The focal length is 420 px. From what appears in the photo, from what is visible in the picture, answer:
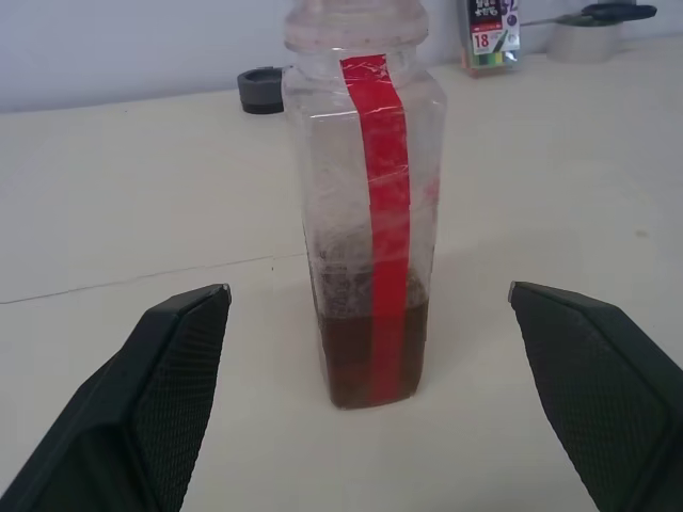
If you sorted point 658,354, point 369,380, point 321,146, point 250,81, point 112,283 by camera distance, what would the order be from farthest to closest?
point 250,81
point 112,283
point 369,380
point 321,146
point 658,354

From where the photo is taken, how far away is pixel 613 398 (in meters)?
0.066

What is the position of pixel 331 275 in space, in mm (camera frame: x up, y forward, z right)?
(-6, 141, -4)

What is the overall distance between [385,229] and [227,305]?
0.180 feet

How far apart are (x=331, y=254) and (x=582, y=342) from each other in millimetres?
79

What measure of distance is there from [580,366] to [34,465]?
8.6 cm

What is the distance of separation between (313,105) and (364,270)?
0.055m

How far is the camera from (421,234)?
0.135 m

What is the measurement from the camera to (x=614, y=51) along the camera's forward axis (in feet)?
1.901

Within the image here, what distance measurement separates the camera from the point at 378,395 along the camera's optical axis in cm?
17.6

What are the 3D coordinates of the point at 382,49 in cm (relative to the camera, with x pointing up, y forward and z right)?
(5.7, 11.4, 1.1)

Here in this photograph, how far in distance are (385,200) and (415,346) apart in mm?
66

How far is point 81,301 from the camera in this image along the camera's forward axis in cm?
24.4

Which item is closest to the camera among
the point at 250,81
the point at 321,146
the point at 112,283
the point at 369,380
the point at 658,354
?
the point at 658,354

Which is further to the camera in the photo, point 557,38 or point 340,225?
point 557,38

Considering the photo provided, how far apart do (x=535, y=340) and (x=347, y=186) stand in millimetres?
64

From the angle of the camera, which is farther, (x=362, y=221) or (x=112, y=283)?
(x=112, y=283)

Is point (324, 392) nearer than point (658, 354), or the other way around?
point (658, 354)

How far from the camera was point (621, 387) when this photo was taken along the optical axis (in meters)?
0.064

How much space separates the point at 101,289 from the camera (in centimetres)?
25.2

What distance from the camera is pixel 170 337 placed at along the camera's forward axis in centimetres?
7.0

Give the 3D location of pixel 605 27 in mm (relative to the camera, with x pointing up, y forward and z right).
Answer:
(303, 544, 344)

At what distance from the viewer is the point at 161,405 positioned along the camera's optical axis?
2.52 inches
